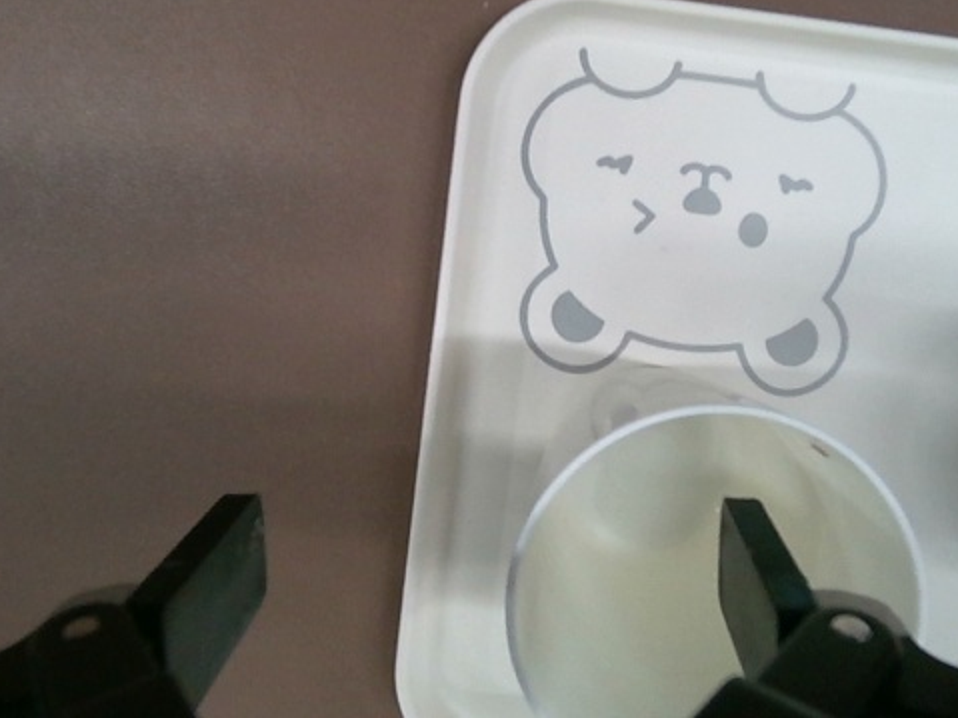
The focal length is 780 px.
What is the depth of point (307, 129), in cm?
21.8
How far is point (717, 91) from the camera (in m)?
0.216
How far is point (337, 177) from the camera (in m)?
0.218
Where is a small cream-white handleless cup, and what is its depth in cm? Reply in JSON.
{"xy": [615, 561], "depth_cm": 21.1}
